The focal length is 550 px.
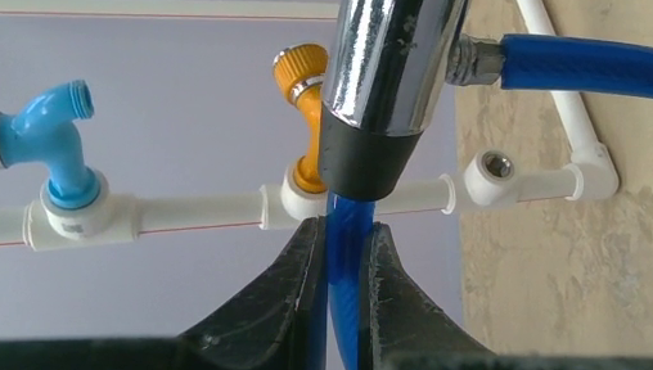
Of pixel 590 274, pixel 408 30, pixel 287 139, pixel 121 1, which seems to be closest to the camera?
pixel 408 30

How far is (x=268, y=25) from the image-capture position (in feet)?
2.52

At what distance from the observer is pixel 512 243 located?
678 millimetres

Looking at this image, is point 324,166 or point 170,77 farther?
point 170,77

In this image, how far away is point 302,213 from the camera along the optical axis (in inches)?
15.64

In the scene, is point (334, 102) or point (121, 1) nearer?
point (334, 102)

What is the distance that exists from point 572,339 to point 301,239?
0.54 meters

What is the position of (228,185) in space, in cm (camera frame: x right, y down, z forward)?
(-13.1, -0.1, 76.7)

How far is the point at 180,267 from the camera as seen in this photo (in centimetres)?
78.4

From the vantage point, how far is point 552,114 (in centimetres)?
58.0

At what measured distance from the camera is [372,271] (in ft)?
0.34

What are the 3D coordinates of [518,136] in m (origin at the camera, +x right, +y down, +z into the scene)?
(0.233, -0.058, 0.649)

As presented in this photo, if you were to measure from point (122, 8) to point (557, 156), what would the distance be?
54.7 cm

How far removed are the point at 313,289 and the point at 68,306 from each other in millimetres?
744

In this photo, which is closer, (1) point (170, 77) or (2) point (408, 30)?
(2) point (408, 30)

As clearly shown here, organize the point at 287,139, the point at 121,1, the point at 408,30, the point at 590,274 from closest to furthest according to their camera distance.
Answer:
the point at 408,30
the point at 590,274
the point at 121,1
the point at 287,139

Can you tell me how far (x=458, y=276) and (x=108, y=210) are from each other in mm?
599

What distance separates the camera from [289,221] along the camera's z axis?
1.330ft

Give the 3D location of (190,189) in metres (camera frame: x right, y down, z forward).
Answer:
(-0.178, 0.004, 0.754)

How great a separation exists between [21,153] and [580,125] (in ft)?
1.48

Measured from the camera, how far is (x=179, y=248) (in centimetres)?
78.2

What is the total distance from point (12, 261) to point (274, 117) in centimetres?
37.4

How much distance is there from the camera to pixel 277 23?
2.524 feet
